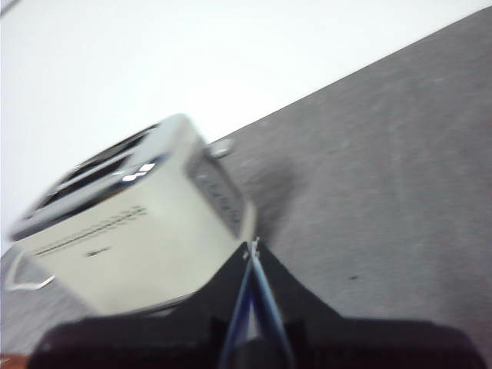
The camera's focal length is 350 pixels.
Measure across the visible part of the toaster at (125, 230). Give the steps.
True size ≈ 21.9 cm
Edges: (88, 159), (165, 306)
Size in pixels = √((165 − 88)² + (306 − 159)²) = 166 px
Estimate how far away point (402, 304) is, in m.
0.293
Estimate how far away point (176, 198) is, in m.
0.348
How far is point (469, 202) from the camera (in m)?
0.337
